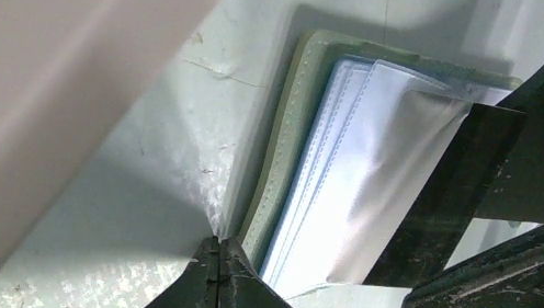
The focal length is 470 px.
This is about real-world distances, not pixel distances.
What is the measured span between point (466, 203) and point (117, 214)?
0.468 ft

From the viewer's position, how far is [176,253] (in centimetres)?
13.8

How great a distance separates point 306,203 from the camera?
0.160 metres

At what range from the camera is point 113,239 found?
120 millimetres

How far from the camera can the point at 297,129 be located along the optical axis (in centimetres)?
14.7

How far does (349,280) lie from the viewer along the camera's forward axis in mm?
197

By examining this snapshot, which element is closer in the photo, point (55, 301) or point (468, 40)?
point (55, 301)

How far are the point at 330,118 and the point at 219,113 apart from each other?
3.9 cm

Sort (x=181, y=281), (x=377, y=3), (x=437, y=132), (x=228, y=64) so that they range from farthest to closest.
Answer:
(x=437, y=132), (x=377, y=3), (x=228, y=64), (x=181, y=281)

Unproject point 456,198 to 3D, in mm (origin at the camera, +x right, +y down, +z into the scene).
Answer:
(74, 19, 197)

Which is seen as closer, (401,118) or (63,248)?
(63,248)

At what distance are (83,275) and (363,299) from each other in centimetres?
17.2

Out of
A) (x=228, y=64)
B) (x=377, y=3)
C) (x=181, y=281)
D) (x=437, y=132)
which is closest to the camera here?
(x=181, y=281)

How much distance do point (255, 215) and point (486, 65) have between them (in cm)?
13.4

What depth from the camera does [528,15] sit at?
22.5 centimetres

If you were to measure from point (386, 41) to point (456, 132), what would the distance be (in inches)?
2.01

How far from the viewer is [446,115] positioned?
0.184m

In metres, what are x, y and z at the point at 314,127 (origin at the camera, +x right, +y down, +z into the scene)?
(0.012, -0.008, 0.148)

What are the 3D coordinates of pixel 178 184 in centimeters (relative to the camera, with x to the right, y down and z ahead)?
(-2.6, 0.8, 12.7)

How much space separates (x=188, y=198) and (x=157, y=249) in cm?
1.7

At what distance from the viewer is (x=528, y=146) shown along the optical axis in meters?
0.188

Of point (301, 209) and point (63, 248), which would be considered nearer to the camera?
point (63, 248)

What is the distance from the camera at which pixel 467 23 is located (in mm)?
193
